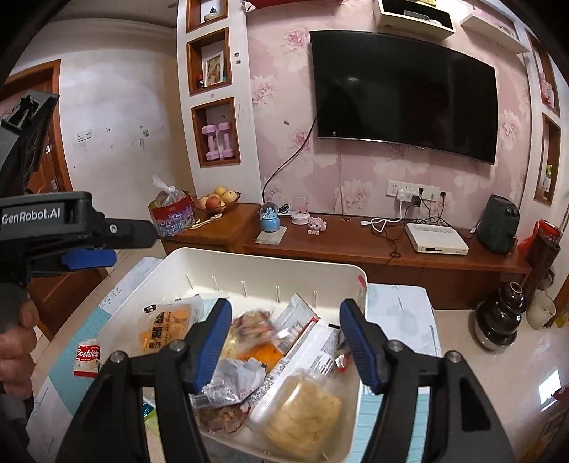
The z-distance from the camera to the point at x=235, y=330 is eleven inches.
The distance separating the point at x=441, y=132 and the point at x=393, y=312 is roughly forty-two inches.
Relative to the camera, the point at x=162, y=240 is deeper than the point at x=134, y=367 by thirty-eight inches.
